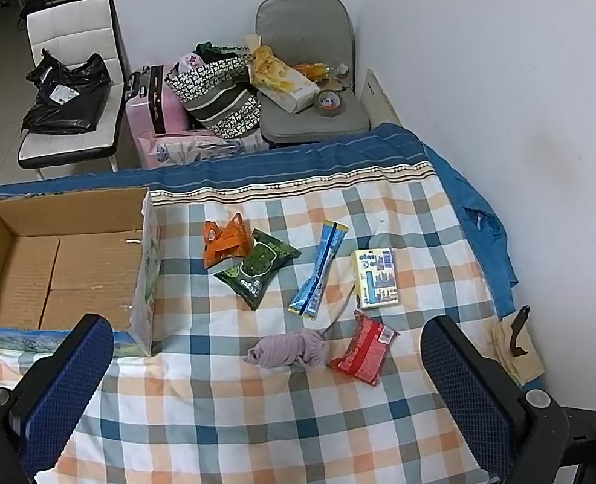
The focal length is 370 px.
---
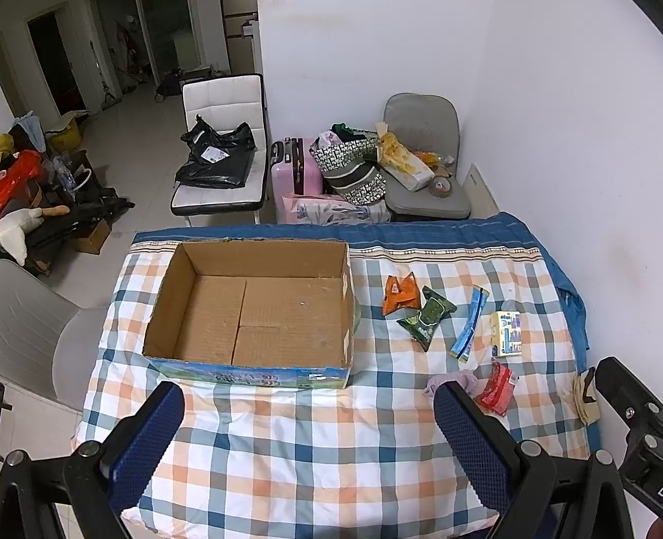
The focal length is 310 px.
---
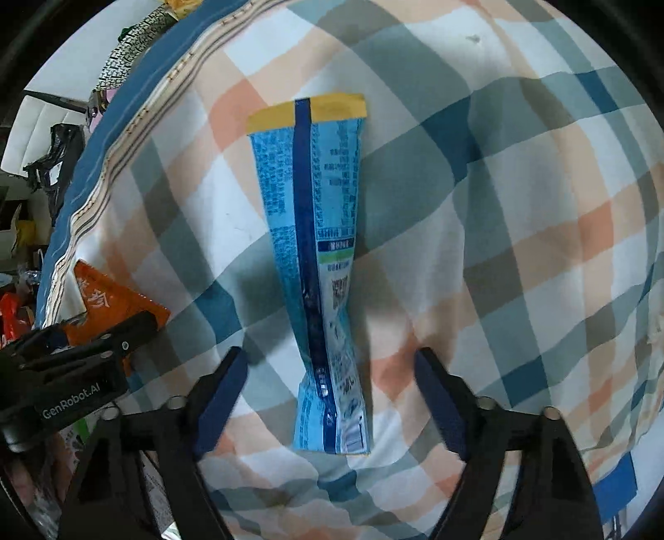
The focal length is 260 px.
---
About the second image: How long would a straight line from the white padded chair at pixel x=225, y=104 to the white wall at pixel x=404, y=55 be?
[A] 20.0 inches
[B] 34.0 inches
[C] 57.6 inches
[B] 34.0 inches
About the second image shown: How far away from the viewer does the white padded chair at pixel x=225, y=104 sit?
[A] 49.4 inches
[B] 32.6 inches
[A] 49.4 inches
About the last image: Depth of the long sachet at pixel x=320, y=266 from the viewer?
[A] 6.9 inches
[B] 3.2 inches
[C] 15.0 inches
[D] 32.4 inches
[B] 3.2 inches
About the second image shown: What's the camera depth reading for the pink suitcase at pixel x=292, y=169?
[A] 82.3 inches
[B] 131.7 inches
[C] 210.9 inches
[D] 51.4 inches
[D] 51.4 inches
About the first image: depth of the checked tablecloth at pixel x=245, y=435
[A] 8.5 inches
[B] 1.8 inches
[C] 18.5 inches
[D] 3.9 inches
[C] 18.5 inches
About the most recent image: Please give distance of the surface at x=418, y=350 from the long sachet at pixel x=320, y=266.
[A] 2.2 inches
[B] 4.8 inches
[A] 2.2 inches
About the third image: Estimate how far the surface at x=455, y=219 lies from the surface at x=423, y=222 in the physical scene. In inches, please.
0.6 inches
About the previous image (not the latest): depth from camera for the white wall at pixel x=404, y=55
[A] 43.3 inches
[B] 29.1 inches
[A] 43.3 inches
